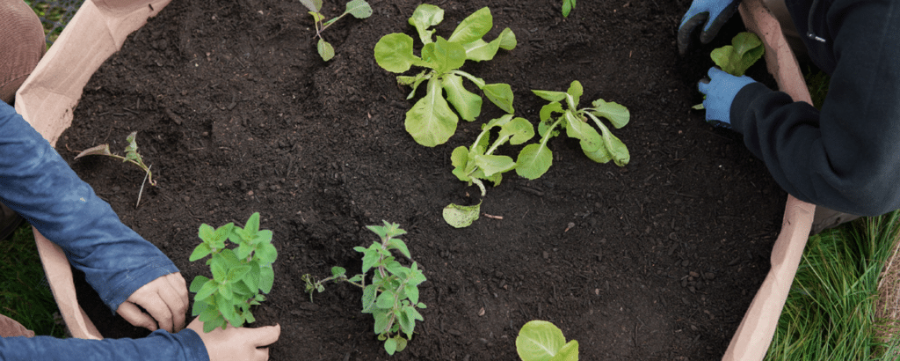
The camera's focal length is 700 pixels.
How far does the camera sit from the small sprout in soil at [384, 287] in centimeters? 89.0 centimetres
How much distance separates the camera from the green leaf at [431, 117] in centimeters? 104.6 centimetres
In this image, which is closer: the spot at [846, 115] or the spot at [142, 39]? the spot at [846, 115]
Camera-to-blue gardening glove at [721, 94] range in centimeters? 102.4 centimetres
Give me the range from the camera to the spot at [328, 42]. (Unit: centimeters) 114.8 centimetres
